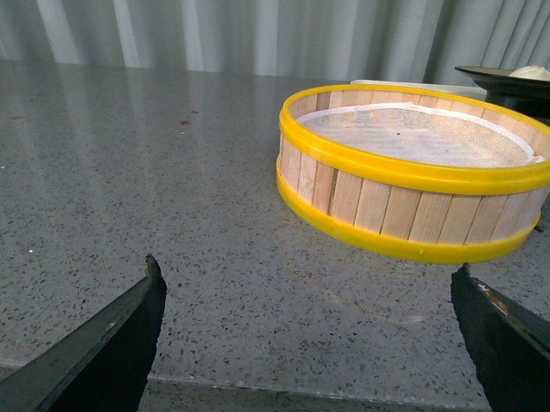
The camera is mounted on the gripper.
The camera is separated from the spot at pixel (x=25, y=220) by 24.7 centimetres.
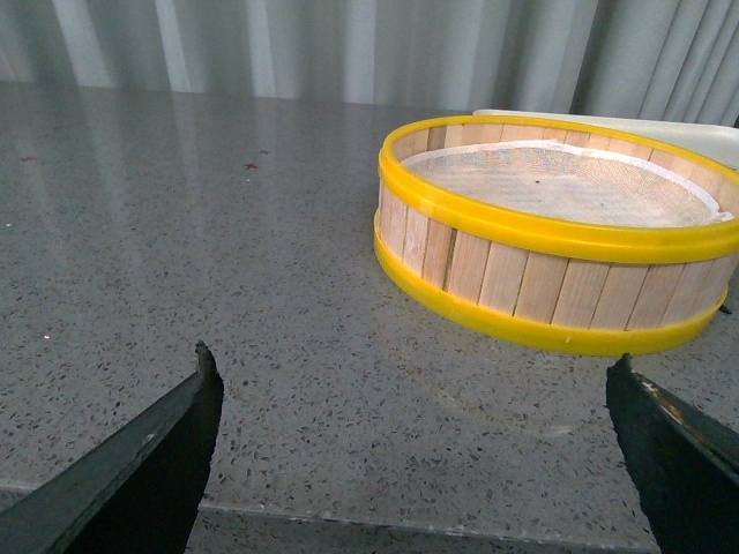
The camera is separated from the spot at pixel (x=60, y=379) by 19.8 centimetres.
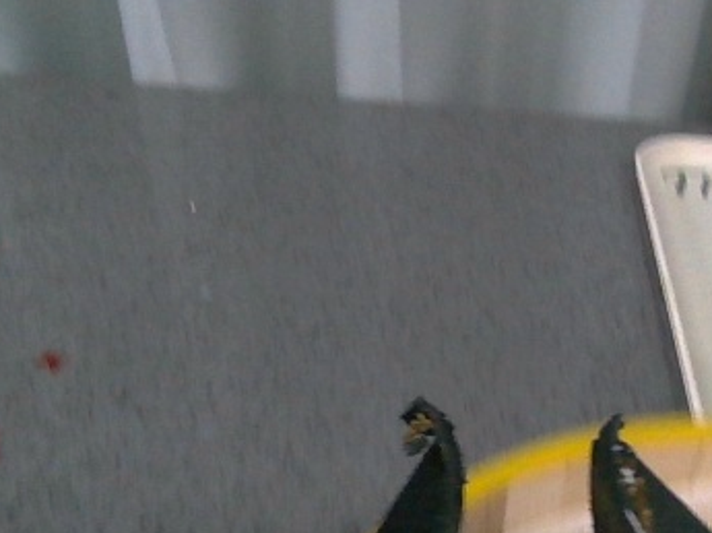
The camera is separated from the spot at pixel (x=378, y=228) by 43.7 centimetres.
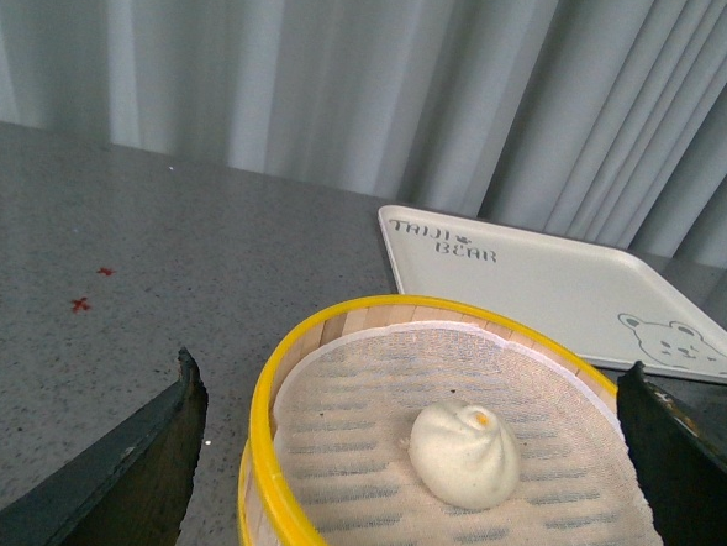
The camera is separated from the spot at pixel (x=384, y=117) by 63.4 centimetres.
